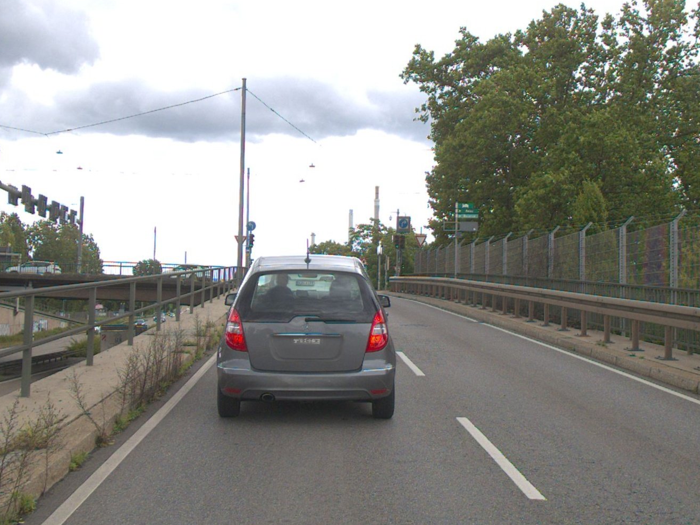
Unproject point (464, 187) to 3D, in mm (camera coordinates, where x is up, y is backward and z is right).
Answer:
(3602, -43189, 5757)

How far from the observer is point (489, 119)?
34.1 meters

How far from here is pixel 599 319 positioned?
18.3 meters

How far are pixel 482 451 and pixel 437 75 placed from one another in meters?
39.2

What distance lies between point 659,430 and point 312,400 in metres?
3.31

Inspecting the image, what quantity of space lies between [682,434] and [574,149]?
25940 mm

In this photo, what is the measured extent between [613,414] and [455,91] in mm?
37418

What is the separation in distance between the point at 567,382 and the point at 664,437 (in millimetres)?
3426

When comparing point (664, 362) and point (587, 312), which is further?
point (587, 312)

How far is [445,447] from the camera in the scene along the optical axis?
23.6ft

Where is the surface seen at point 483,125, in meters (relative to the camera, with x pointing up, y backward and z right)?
(5.25, -34.41, 5.34)

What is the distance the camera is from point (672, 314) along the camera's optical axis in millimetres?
12943

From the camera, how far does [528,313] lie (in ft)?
76.0

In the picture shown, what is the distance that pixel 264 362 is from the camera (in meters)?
7.84

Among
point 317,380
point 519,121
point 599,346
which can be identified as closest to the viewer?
point 317,380

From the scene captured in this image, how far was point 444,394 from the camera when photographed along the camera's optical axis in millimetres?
10113

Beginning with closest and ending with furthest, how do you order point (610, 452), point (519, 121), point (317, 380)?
1. point (610, 452)
2. point (317, 380)
3. point (519, 121)

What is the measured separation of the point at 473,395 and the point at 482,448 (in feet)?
9.62

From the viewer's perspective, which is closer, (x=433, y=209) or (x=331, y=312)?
(x=331, y=312)

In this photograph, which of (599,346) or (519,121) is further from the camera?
(519,121)

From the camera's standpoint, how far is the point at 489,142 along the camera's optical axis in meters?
35.7

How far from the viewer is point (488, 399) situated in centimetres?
981

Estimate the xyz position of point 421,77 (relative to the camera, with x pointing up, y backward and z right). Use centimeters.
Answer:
(898, -4368, 362)
